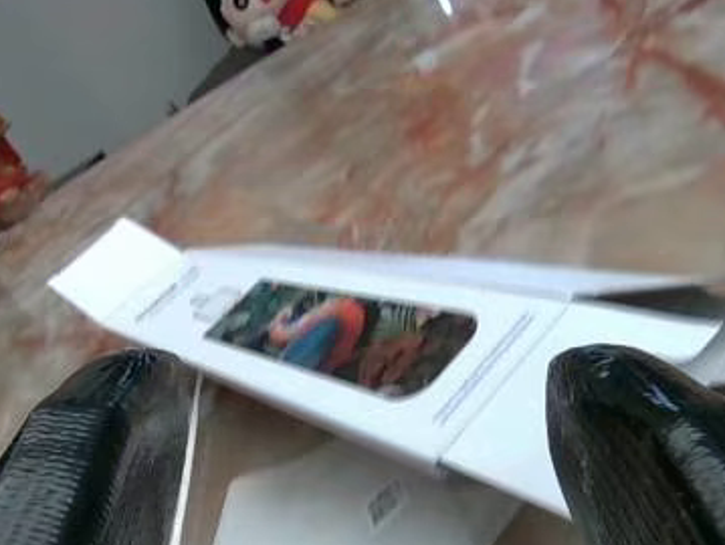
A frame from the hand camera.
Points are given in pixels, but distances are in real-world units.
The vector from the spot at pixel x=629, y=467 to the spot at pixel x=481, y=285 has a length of 0.179 m.
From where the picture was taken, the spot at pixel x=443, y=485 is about 0.239 m away.
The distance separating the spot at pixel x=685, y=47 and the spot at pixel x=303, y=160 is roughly 0.269 m.
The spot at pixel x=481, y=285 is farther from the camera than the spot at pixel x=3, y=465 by 0.192 m.
